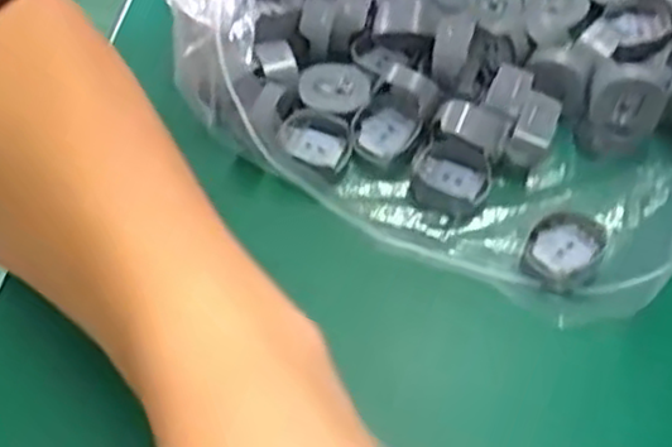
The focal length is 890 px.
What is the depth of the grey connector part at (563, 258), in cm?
31.8
